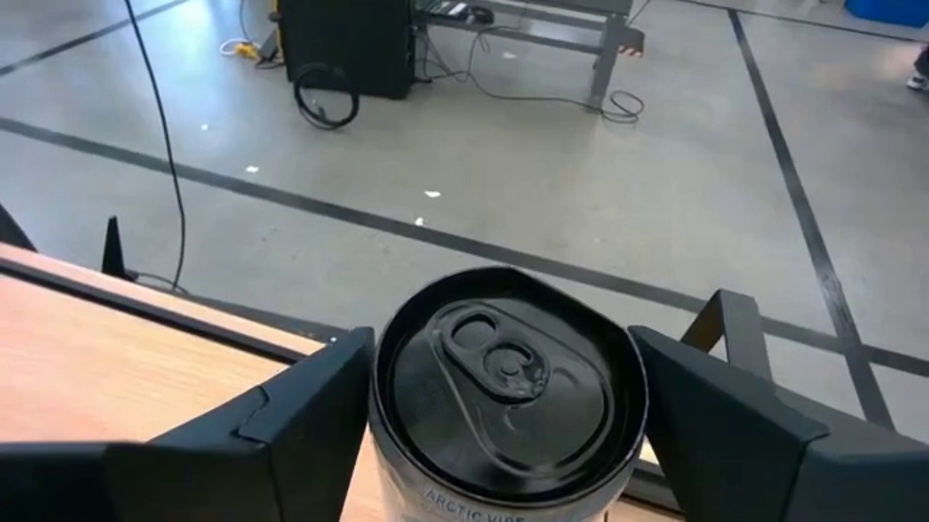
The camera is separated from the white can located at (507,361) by 0.096 meters.
